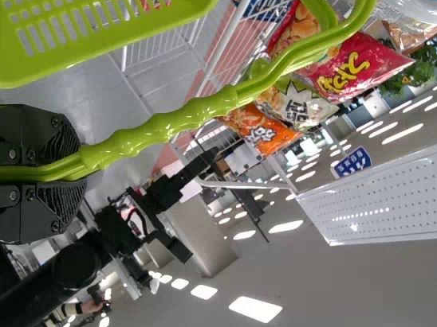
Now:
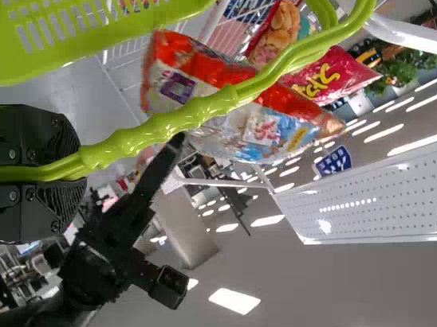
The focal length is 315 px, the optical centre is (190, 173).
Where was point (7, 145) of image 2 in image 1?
on the gripper
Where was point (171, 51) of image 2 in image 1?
moved
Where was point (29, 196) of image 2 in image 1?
on the gripper
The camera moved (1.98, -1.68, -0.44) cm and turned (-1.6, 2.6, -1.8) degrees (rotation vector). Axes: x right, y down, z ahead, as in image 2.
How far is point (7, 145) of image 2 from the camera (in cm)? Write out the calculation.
In image 1: it moves with the camera, so can't triangulate
Depth ≈ 13.6 cm
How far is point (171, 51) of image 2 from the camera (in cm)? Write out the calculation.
In image 1: it moved, so can't triangulate
Depth ≈ 29.5 cm
